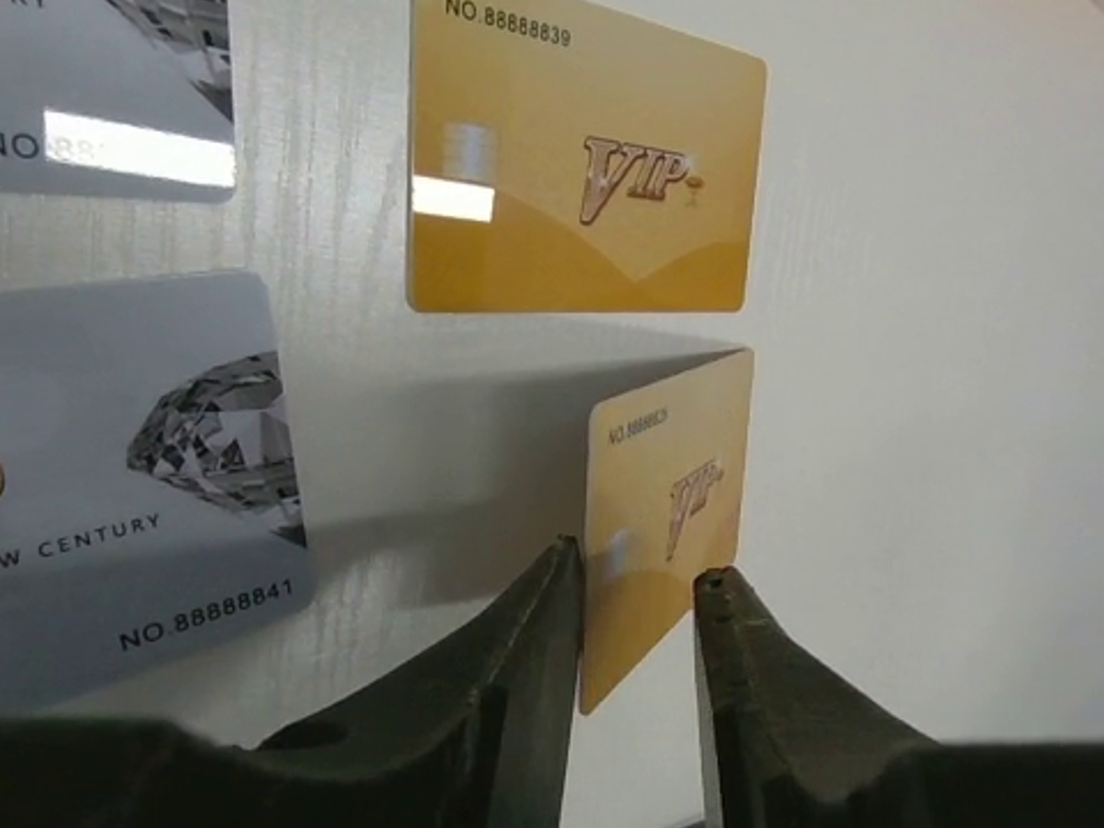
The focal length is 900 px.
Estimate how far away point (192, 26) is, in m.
0.113
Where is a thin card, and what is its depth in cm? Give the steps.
Pixel: (125, 532)
Edge pixels: (94, 287), (128, 672)
Size in pixels = √((128 - 94)² + (672 - 287)²) = 386 px
True size ≈ 5.3 cm
Depth = focal length × true size / size in pixels = 900 × 5.3 / 386 = 12.4 cm
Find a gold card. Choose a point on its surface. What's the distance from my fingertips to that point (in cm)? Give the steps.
Where the fingertips would meet: at (641, 587), depth ≈ 14.9 cm
Gold card: at (585, 141), depth ≈ 16.2 cm
Ahead = object depth - fingertip depth = 16.2 - 14.9 = 1.3 cm
Right of the fingertips ≈ -1.1 cm
Down from the fingertips ≈ -7.9 cm
Total distance = √(ahead² + right² + down²) = √(1.3² + (-1.1)² + (-7.9)²) = 8.1 cm
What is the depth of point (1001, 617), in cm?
37.9
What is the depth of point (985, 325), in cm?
30.2
